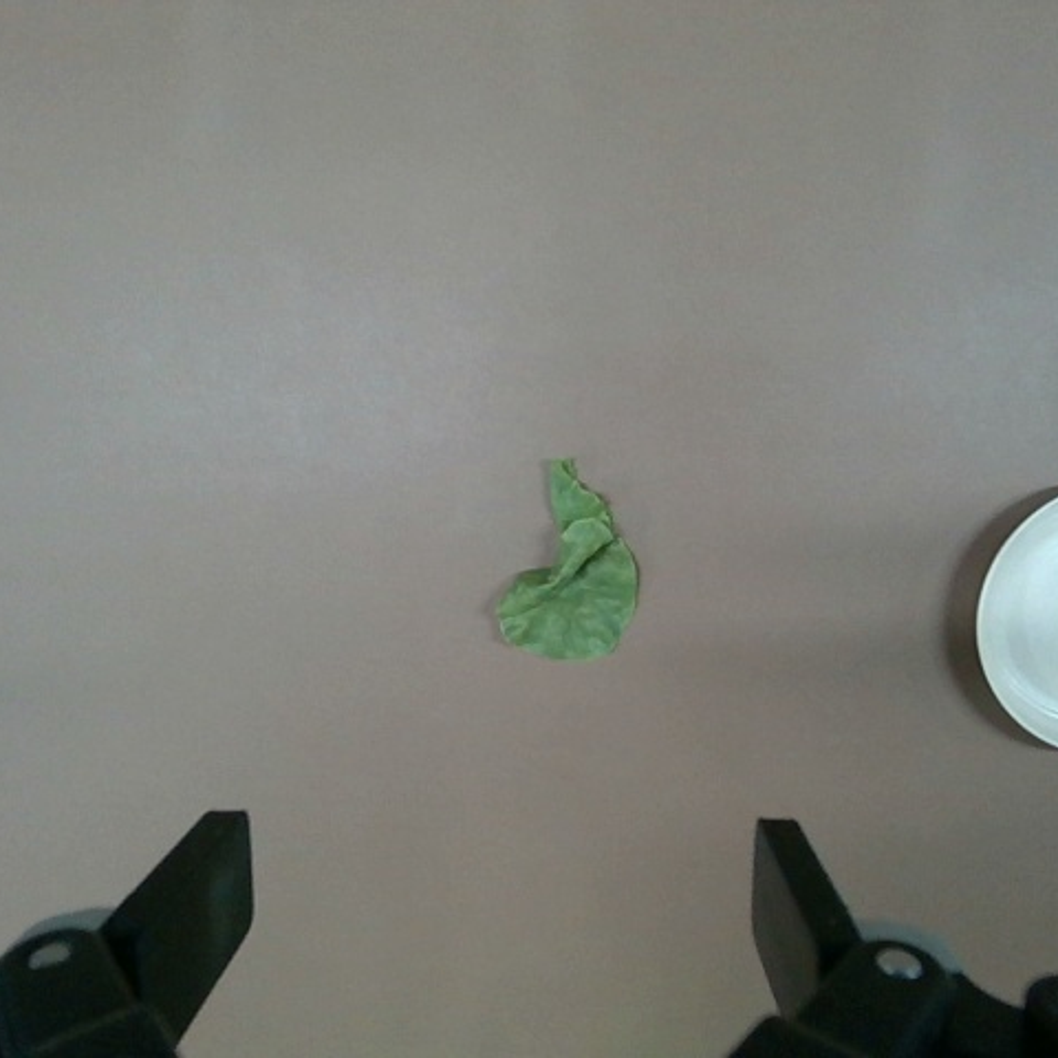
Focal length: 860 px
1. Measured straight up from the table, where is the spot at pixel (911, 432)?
It's 0.000 metres up.
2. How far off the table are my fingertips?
The tips are 0.467 metres up.
